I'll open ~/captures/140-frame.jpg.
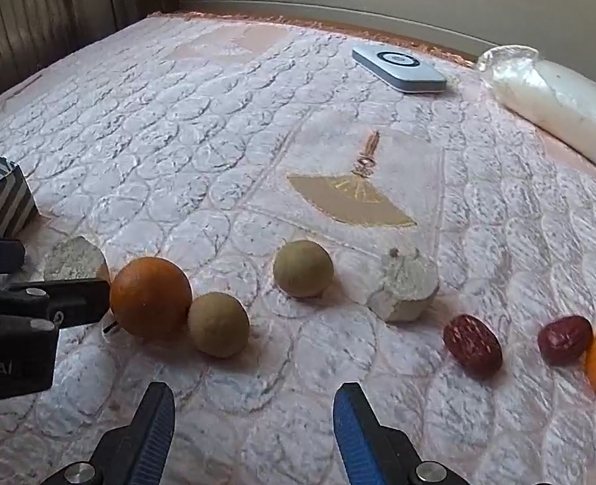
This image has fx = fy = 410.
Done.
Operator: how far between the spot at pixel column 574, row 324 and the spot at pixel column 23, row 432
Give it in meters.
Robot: 0.236
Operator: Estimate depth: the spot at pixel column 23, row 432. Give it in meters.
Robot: 0.119
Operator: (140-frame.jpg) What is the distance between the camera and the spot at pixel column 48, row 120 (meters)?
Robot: 0.300
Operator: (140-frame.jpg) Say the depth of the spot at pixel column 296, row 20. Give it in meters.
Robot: 0.514
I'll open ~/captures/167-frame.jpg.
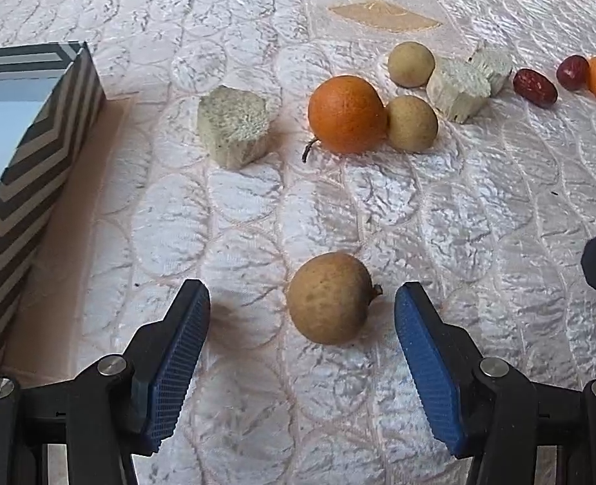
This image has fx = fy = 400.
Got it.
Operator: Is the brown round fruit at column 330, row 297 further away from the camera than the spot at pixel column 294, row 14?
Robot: No
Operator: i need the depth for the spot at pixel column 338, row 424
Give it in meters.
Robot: 0.114
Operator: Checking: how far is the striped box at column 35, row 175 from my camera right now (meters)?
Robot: 0.121
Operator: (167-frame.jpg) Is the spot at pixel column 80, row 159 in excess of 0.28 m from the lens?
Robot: No
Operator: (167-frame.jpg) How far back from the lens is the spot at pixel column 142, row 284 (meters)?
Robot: 0.131
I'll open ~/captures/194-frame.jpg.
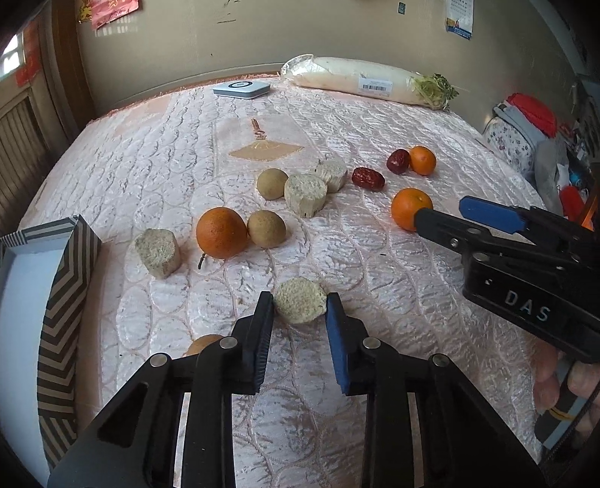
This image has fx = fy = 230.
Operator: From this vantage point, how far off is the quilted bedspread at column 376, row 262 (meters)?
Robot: 0.151
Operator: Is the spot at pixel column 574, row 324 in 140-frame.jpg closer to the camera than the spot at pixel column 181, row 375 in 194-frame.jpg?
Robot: No
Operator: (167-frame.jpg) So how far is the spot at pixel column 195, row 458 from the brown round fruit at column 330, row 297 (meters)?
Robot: 0.065
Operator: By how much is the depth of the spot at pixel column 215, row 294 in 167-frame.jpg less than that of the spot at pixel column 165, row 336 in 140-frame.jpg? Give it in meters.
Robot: 0.024
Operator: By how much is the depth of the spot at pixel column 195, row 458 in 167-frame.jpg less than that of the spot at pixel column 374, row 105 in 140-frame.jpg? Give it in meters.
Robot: 0.211
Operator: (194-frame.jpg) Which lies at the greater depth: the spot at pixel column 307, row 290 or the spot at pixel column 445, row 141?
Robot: spot at pixel column 445, row 141
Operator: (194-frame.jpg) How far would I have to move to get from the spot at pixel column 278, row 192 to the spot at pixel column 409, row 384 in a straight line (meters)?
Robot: 0.150
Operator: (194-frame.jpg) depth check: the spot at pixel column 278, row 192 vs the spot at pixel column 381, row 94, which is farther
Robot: spot at pixel column 381, row 94
